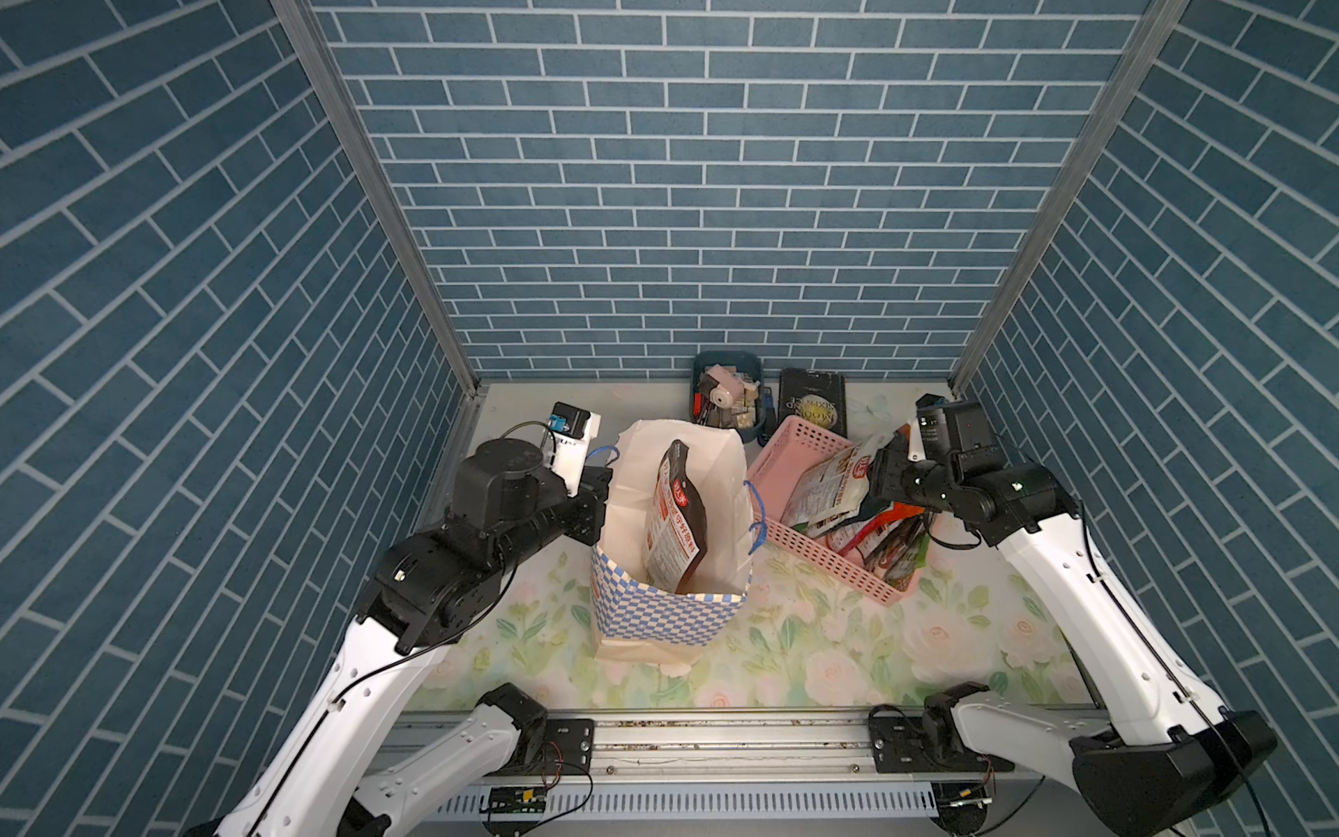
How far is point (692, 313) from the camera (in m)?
1.126
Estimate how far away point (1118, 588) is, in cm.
44.1
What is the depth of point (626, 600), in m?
0.642
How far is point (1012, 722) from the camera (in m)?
0.560
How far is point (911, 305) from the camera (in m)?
1.112
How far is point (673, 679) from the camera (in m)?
0.816
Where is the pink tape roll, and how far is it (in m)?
(729, 391), 1.117 m
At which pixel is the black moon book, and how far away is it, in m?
(793, 385), 1.222 m
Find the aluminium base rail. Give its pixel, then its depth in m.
(788, 766), 0.743 m
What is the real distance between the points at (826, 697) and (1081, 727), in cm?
37.0
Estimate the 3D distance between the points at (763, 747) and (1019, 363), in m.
0.881
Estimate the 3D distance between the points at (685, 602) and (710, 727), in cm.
28.8
